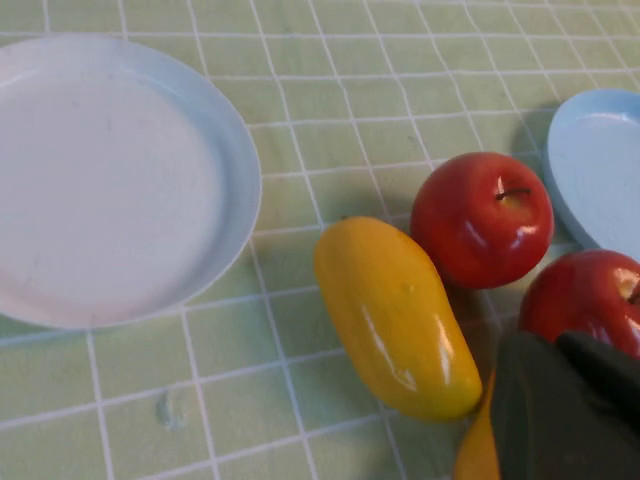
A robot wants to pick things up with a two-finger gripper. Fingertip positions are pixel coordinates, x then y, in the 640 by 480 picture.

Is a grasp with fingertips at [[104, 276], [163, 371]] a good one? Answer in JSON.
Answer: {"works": true}

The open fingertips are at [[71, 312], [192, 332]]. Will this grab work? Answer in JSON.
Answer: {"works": false, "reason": "slips"}

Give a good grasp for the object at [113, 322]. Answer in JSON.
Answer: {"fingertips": [[125, 352], [131, 297]]}

